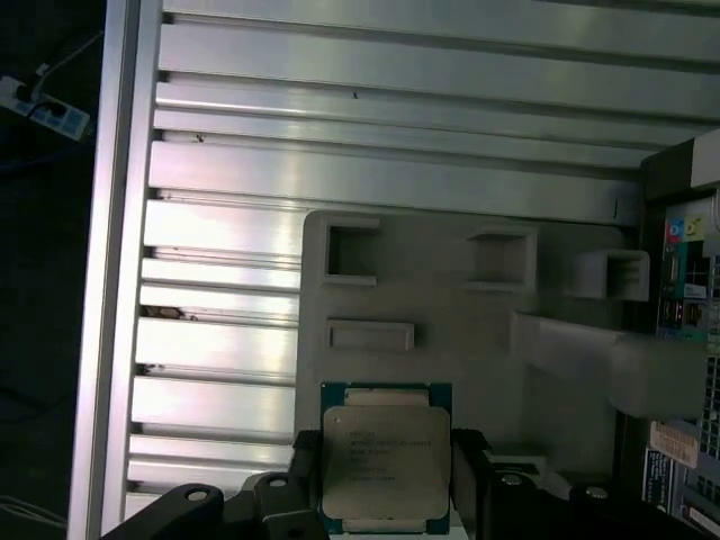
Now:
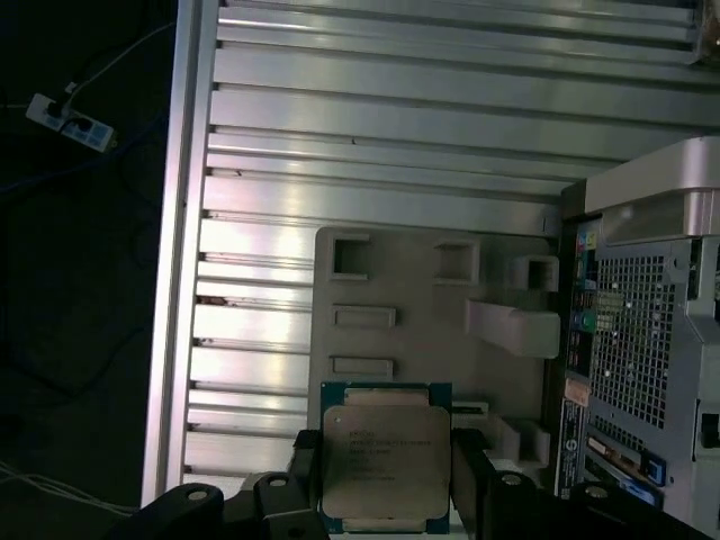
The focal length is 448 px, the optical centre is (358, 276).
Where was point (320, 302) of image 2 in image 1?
[309, 314]
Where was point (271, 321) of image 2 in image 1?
[244, 340]
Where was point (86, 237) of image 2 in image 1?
[59, 234]
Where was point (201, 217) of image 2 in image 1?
[147, 198]
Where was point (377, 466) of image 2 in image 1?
moved
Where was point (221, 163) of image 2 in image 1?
[174, 124]
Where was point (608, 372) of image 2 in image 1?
out of view
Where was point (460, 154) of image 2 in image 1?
[503, 112]
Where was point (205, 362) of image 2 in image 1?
[152, 397]
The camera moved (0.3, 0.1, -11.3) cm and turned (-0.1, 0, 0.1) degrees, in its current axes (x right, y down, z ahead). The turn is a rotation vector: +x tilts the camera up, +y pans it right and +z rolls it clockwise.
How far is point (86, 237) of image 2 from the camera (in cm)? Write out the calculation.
In image 1: (59, 234)
Lens distortion: small
With the camera's turn undone = (59, 234) rotated by (0.1, 0, -0.1) degrees = (59, 234)
Shift in x = 59 - 86 = -27 px
Pixels from centre = 59 - 358 = -299 px
Depth = (focal length × move right - pixels from centre × move ahead) / shift = (448 × 0.3 - (-299) × (-11.3)) / (-27) = (134.4 - 3378.7) / (-27) = -3244.3 / (-27) = 120.2 cm
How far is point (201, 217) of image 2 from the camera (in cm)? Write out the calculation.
In image 1: (147, 198)
Lens distortion: small
With the camera's turn undone = (147, 198) rotated by (0.1, 0, -0.1) degrees = (147, 198)
Shift in x = 147 - 201 = -54 px
Pixels from centre = 147 - 358 = -211 px
Depth = (focal length × move right - pixels from centre × move ahead) / shift = (448 × 0.3 - (-211) × (-11.3)) / (-54) = (134.4 - 2384.3) / (-54) = -2249.9 / (-54) = 41.7 cm
